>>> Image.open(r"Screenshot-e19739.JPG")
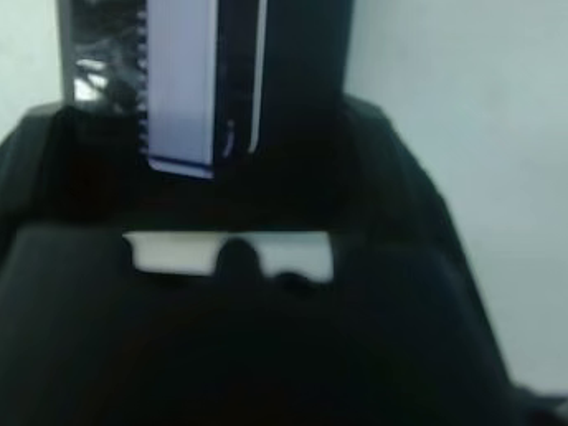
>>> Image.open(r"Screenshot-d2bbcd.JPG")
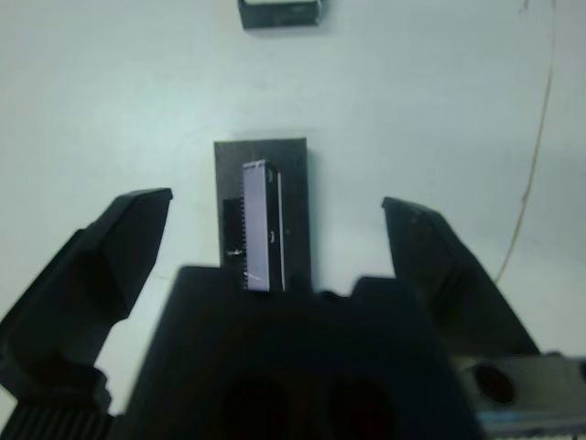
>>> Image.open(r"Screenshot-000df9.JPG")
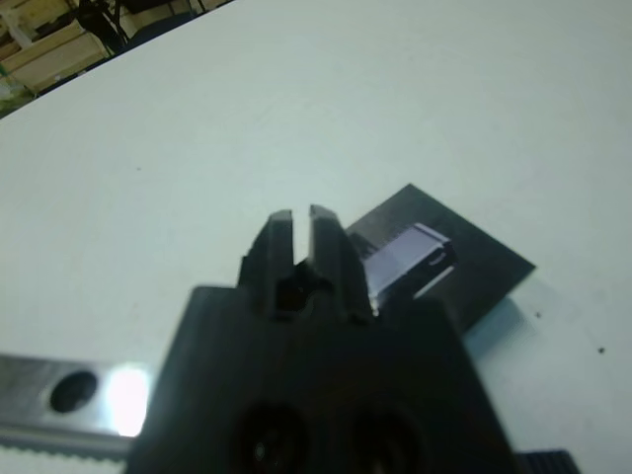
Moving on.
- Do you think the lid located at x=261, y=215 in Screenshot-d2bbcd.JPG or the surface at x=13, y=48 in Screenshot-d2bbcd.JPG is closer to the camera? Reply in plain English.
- The lid located at x=261, y=215 in Screenshot-d2bbcd.JPG is closer to the camera.
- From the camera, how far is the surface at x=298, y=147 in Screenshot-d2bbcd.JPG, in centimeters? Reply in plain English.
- Looks like 15.1 centimeters.
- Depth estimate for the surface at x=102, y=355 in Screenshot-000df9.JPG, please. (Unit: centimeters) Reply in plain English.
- 12.7 centimeters from the camera.
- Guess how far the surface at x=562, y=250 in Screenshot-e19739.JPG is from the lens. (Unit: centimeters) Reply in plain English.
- The camera is 15.0 centimeters from the surface at x=562, y=250 in Screenshot-e19739.JPG.
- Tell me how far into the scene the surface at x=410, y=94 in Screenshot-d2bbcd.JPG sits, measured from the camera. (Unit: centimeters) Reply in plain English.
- Its depth is about 17.4 centimeters.
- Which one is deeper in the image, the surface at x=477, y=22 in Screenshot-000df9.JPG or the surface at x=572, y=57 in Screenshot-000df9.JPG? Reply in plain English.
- That's the surface at x=477, y=22 in Screenshot-000df9.JPG.
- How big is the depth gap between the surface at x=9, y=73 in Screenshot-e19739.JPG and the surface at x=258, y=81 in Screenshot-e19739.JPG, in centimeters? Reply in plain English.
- 2.8 centimeters farther.
